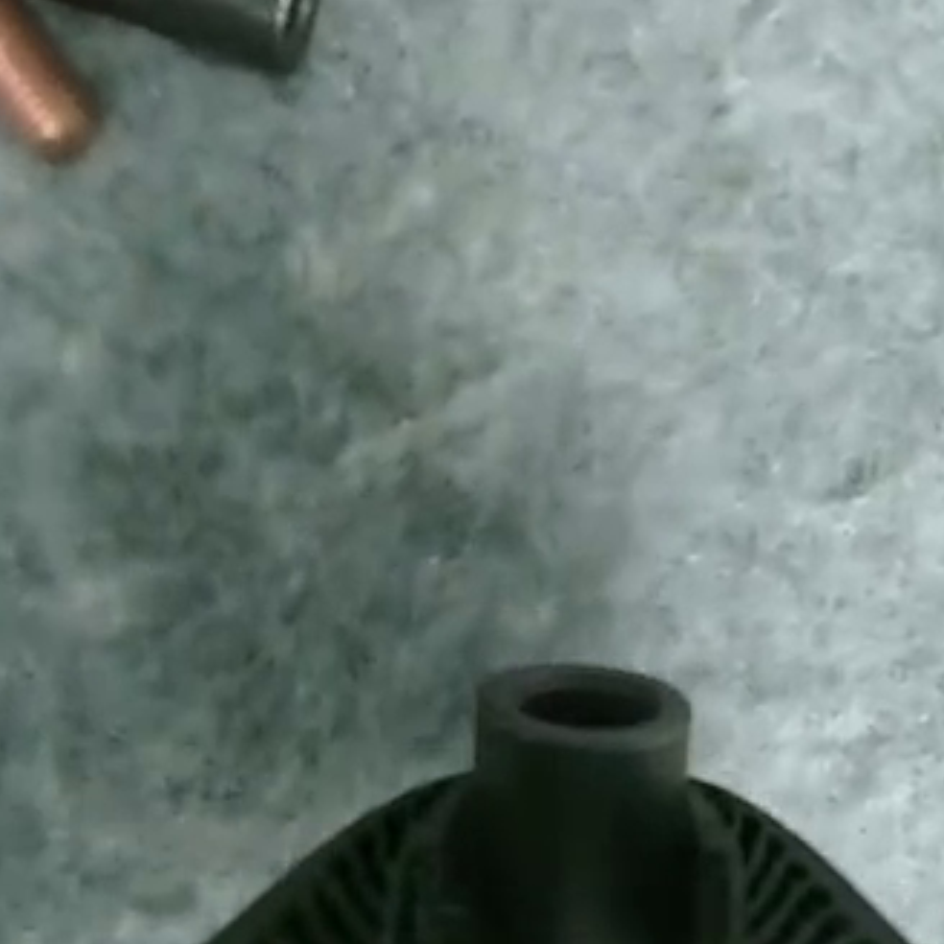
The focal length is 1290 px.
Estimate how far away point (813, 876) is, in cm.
10.8
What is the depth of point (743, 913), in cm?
10.6
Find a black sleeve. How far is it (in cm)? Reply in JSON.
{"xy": [585, 764], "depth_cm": 10.6}
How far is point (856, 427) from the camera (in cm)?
16.7
